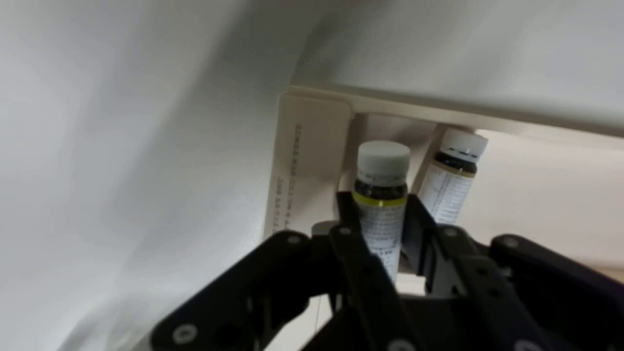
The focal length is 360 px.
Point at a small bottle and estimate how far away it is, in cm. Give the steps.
Location: (383, 226)
Endpoints: (358, 207), (404, 213)
Apparent size = sqrt((404 - 358)**2 + (213 - 207)**2) = 46 px
Physical size ~ 2.0 cm
Distance = focal length * physical size / apparent size = 360 * 2.0 / 46 = 15.7 cm
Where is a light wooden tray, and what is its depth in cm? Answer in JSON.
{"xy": [553, 195], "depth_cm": 21.8}
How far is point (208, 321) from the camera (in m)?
0.084
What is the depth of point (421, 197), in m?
0.199
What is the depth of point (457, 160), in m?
0.187
